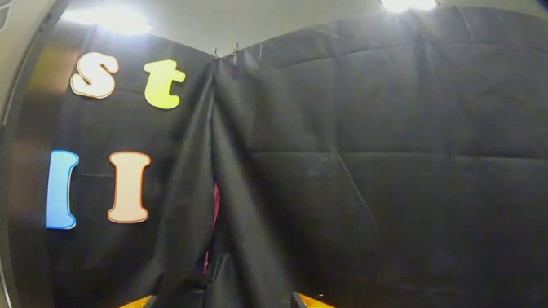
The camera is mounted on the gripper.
[request] Between the dim black cloth wall near column 418, row 169 and point column 356, row 48, what's the distance?
[reply] It's about 458 mm.
[request] i need the depth for the dim black cloth wall near column 418, row 169
[reply] I'd estimate 555 mm.
[request] Which object has the greater depth, point column 344, row 224 or point column 423, row 209?
[reply] Point column 344, row 224 is deeper.
[request] Going by depth from the camera, is point column 356, row 48 the nearer one relative to point column 348, row 210? Reply YES or NO.
[reply] NO
[request] Relative to the camera, is point column 172, row 151 farther off than point column 397, row 120? Reply YES or NO.
[reply] YES
